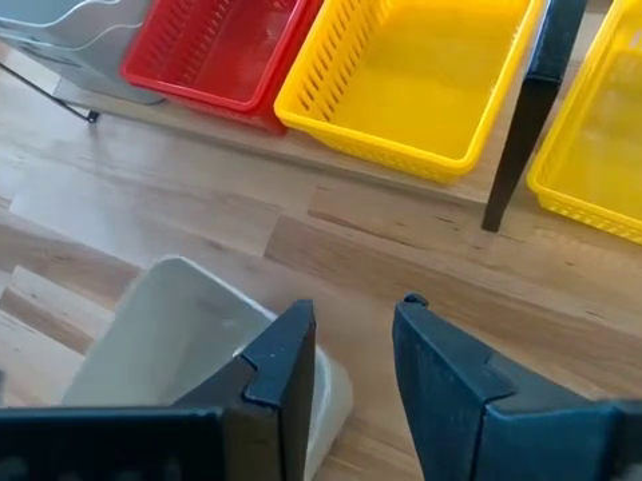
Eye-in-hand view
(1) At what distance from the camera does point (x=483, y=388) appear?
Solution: 2.5 inches
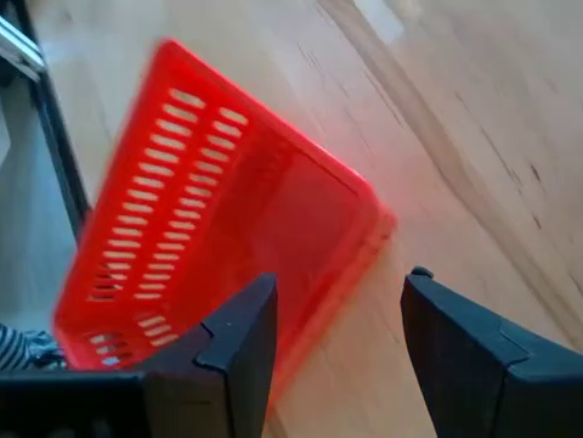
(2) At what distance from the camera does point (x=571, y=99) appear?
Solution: 4.5 inches
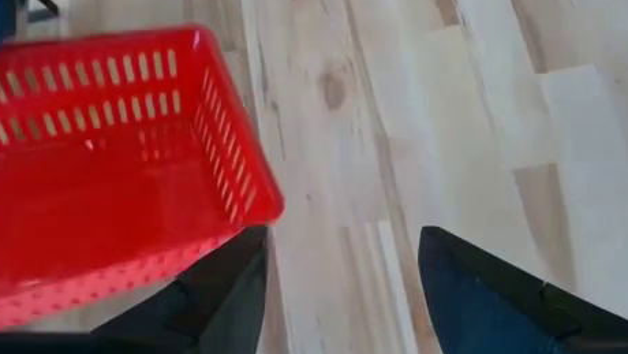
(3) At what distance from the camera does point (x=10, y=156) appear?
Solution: 12.2 inches
